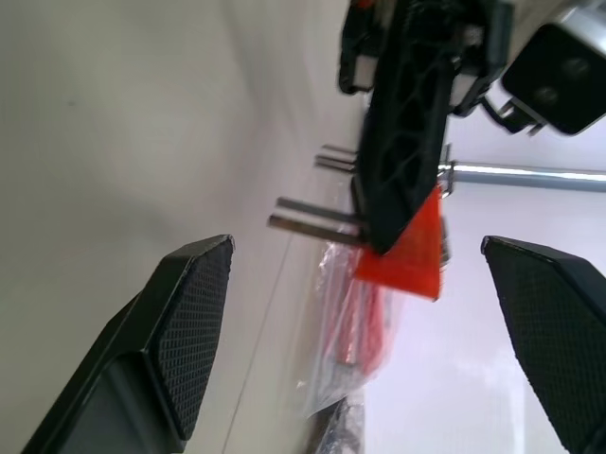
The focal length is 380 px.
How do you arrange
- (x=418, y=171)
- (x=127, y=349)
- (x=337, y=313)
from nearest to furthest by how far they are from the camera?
(x=127, y=349)
(x=418, y=171)
(x=337, y=313)

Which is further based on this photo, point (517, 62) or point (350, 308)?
point (350, 308)

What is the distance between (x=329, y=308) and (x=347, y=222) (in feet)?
0.950

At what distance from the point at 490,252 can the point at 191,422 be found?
8.2 cm

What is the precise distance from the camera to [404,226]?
0.368 feet

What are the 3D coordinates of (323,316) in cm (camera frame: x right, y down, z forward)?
(2.5, 9.4, 39.3)

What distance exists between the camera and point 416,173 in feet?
0.357

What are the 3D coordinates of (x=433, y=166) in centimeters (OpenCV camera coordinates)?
(3.9, -1.8, 11.0)

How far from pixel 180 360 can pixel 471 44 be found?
5.18 inches

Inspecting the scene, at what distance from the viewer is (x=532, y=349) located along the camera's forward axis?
7.8cm

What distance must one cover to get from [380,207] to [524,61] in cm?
8.5

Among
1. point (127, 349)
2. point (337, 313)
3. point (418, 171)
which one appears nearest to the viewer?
point (127, 349)

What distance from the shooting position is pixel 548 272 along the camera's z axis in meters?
0.073

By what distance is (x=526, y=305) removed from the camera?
3.18 inches

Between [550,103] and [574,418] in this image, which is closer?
[574,418]

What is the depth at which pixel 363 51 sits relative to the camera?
0.425ft

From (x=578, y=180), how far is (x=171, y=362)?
0.926m

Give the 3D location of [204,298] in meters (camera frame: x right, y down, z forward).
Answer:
(-0.020, 0.015, 0.079)

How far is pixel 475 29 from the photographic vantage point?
125mm

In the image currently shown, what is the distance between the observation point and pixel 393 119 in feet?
0.357

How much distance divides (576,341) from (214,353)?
7.2 cm

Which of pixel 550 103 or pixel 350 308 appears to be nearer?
pixel 550 103

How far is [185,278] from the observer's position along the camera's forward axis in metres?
0.070
